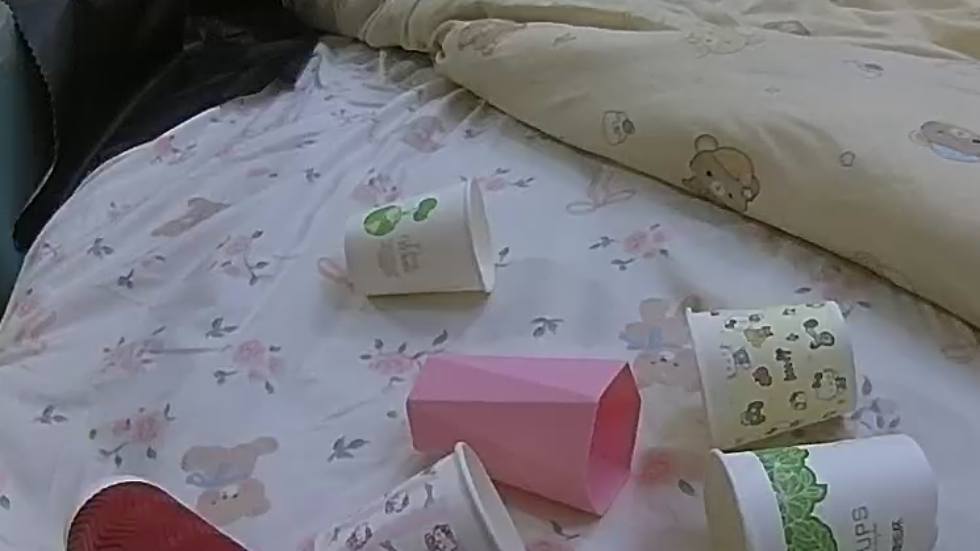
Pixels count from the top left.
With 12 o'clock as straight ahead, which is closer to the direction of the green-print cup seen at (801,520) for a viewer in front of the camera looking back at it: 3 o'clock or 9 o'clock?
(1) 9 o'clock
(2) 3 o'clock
1
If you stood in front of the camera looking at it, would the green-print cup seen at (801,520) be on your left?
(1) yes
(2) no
1
